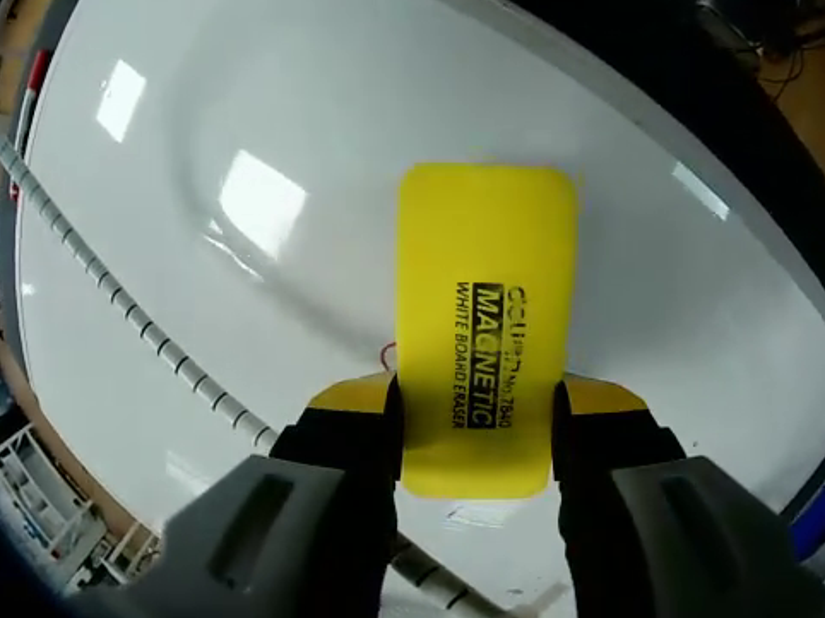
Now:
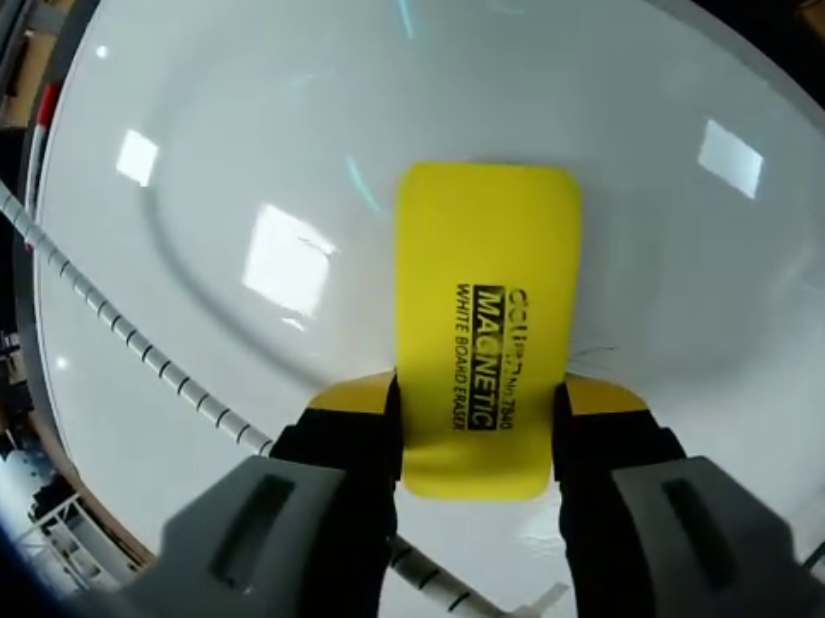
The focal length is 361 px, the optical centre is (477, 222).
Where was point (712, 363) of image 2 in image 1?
hidden
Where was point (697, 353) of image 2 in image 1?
hidden
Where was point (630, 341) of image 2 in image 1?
hidden
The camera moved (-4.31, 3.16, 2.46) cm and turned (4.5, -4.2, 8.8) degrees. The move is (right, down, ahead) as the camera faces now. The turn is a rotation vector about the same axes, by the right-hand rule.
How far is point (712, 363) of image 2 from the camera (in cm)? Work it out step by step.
Same point in image 1: hidden, so can't triangulate
Depth by eye ≈ 12.1 cm
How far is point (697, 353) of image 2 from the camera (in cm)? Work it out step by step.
Same point in image 1: hidden, so can't triangulate
Depth by eye ≈ 12.1 cm
